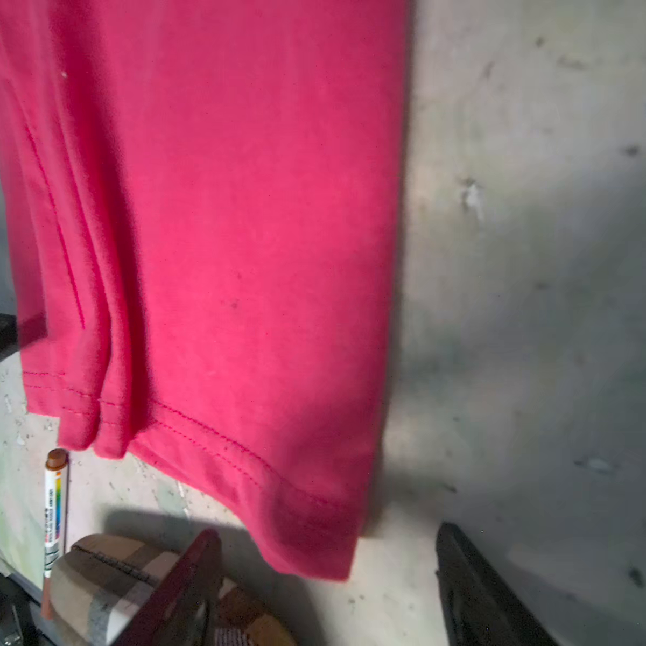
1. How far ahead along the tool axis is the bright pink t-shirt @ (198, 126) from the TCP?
0.056 m along the approach axis.
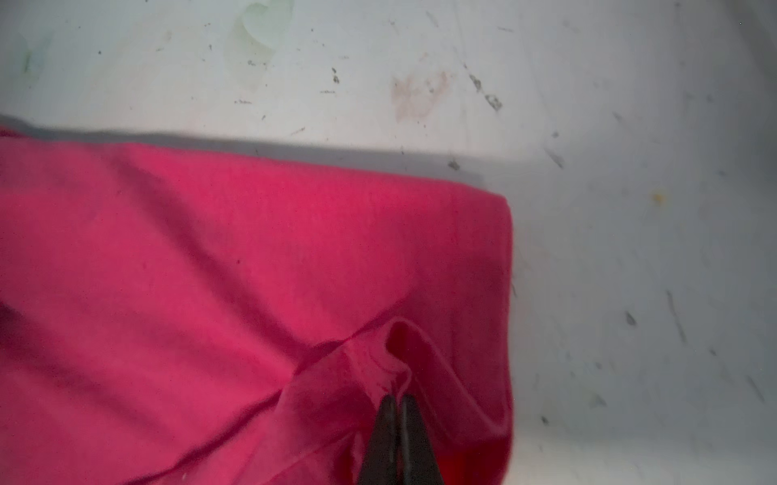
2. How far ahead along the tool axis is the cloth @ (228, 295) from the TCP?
0.042 m along the approach axis.
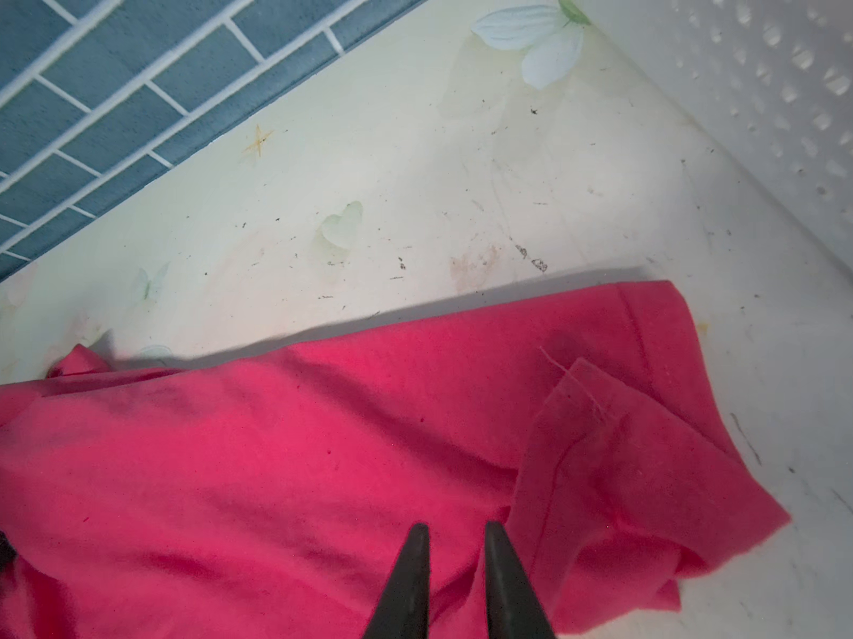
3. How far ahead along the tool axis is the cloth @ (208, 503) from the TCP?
0.075 m along the approach axis.
